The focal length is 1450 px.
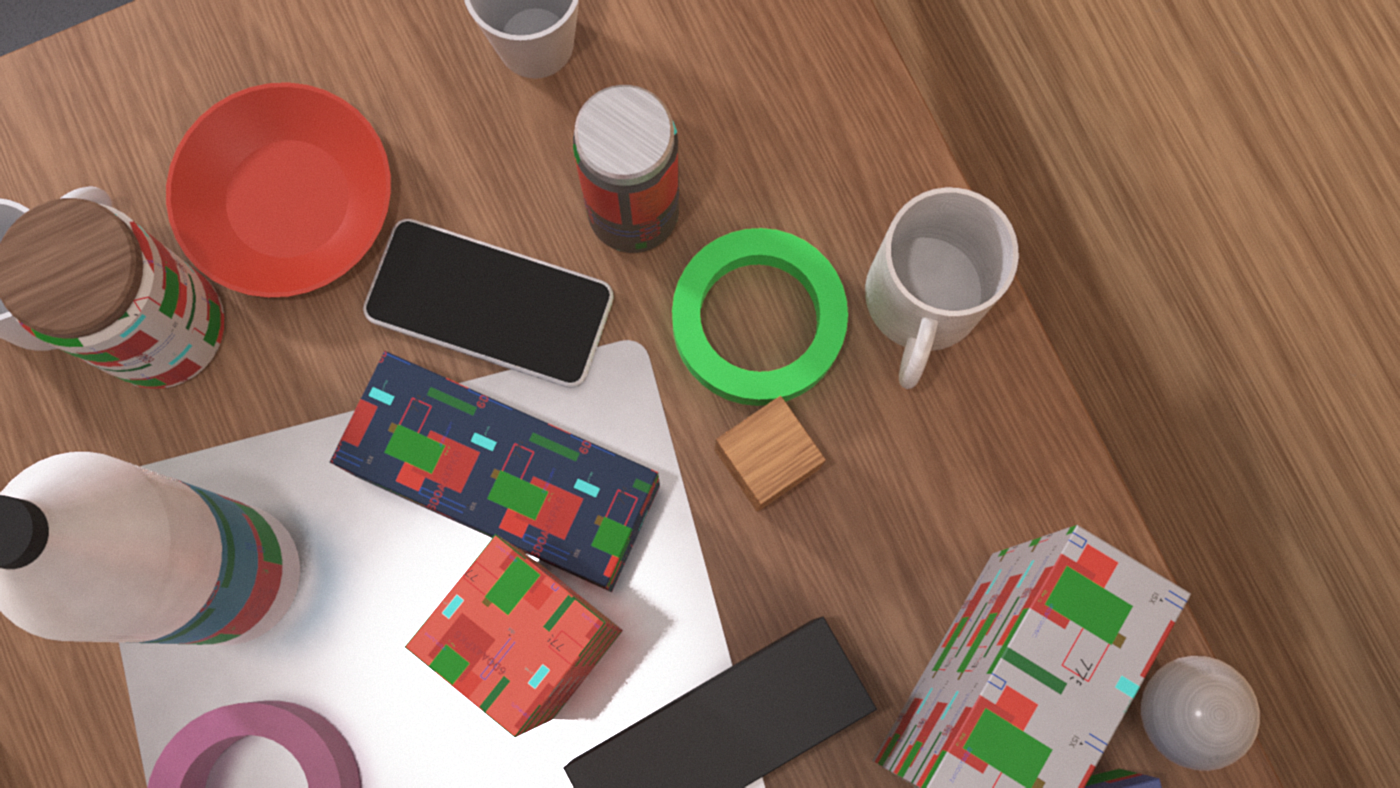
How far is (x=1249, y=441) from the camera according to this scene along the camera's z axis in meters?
0.909

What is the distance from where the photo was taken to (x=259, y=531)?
833 mm

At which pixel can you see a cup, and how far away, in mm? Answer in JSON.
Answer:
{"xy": [528, 20], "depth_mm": 968}

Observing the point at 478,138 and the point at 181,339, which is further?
the point at 478,138

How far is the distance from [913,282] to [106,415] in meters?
0.523

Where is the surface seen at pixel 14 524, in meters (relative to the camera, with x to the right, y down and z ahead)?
(-0.283, 0.054, 0.598)

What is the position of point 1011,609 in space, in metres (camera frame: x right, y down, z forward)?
(0.161, 0.111, 0.747)

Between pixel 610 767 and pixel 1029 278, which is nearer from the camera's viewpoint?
pixel 610 767

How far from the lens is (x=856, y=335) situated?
935 mm

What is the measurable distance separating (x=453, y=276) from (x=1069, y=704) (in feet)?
1.532

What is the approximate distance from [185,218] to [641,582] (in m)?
0.372

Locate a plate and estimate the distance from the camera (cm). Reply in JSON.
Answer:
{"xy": [278, 189], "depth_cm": 94.5}

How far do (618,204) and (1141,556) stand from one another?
0.395 metres

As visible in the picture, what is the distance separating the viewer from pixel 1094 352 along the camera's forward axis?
3.602 ft

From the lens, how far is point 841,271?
3.093 ft

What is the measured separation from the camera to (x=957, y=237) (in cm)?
92.5

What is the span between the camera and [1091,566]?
710 mm

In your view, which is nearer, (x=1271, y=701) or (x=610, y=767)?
(x=610, y=767)

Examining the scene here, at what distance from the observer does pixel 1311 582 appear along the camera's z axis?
2.996 ft
